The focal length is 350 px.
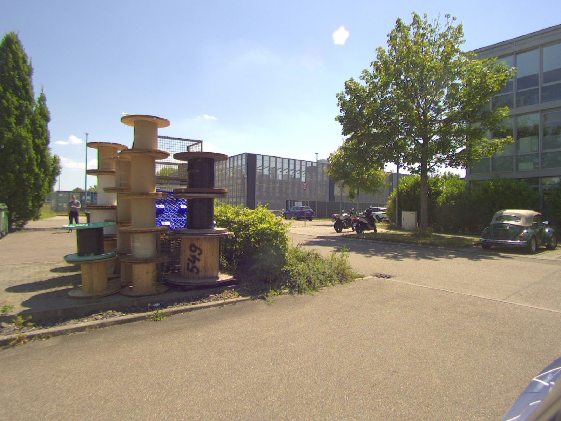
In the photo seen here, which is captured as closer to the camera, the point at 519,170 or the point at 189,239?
the point at 189,239

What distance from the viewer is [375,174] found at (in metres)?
26.7

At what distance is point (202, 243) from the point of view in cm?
609

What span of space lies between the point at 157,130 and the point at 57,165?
29.5 metres

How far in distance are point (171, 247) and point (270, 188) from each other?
46.3m

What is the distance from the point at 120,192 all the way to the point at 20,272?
3.10 metres

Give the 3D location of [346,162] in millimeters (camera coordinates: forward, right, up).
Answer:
(26624, 4981, 3505)

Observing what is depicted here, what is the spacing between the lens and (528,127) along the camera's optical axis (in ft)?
74.1

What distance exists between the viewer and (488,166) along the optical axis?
21991 millimetres

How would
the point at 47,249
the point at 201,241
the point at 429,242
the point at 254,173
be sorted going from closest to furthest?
1. the point at 201,241
2. the point at 47,249
3. the point at 429,242
4. the point at 254,173

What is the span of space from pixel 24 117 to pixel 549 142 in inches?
1083

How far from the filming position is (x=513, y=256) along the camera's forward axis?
11135 mm

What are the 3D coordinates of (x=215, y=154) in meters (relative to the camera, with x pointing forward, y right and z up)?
(6.02, -1.14, 0.95)

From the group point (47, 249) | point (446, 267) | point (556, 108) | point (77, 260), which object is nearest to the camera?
point (77, 260)

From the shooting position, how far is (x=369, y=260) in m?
9.82

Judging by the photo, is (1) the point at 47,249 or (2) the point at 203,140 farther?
(1) the point at 47,249

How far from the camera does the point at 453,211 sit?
19.4 meters

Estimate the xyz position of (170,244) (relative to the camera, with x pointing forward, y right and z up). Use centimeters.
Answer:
(747, -239, -71)

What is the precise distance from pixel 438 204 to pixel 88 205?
60.7 feet

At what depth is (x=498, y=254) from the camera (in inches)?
451

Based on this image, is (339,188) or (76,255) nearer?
(76,255)

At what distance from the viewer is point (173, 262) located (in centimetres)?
668

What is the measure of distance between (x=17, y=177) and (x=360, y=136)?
16.2 m
